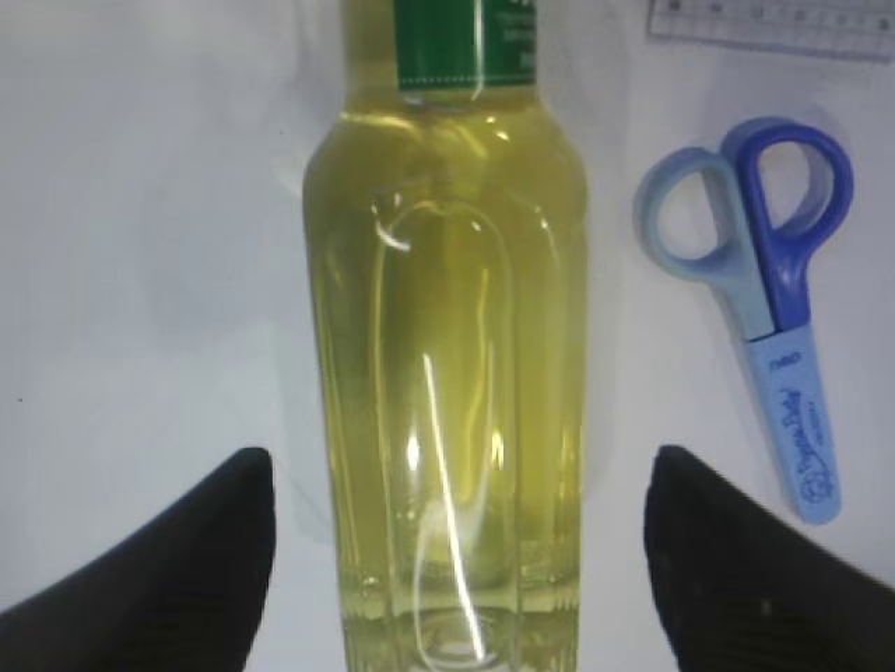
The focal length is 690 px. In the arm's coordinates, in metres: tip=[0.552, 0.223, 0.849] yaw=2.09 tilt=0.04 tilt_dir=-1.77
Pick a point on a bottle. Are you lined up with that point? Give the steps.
Bottle: pixel (445, 192)
Spot straight below the gripper: (465, 326)
Offset right in the picture ≈ -0.004 m
Offset up in the picture ≈ 0.047 m
Picture right, in the arm's axes = (cos(yaw), sin(yaw)) = (cos(2.09), sin(2.09)) = (-0.496, 0.868)
Picture up, in the arm's axes = (-sin(yaw), cos(yaw)) = (-0.868, -0.496)
Move = offset right × picture right + offset up × picture up = -0.004 × (-0.496, 0.868) + 0.047 × (-0.868, -0.496) = (-0.039, -0.027) m
Target = tip + move = (0.552, 0.223) + (-0.039, -0.027) = (0.513, 0.196) m
Length of the move = √((-0.039)² + (-0.027)²) = 0.047 m
Lined up (within 0.02 m)? 0.047 ≥ 0.02, so no
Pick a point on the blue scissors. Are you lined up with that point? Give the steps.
Blue scissors: pixel (757, 266)
Spot straight below the gripper: (465, 326)
Offset right in the picture ≈ 0.078 m
Offset up in the picture ≈ 0.020 m
Picture right, in the arm's axes = (cos(yaw), sin(yaw)) = (cos(2.09), sin(2.09)) = (-0.496, 0.868)
Picture up, in the arm's axes = (-sin(yaw), cos(yaw)) = (-0.868, -0.496)
Move = offset right × picture right + offset up × picture up = 0.078 × (-0.496, 0.868) + 0.020 × (-0.868, -0.496) = (-0.056, 0.058) m
Target = tip + move = (0.552, 0.223) + (-0.056, 0.058) = (0.496, 0.281) m
Length of the move = √((-0.056)² + 0.058²) = 0.081 m
Lined up (within 0.02 m)? 0.081 ≥ 0.02, so no
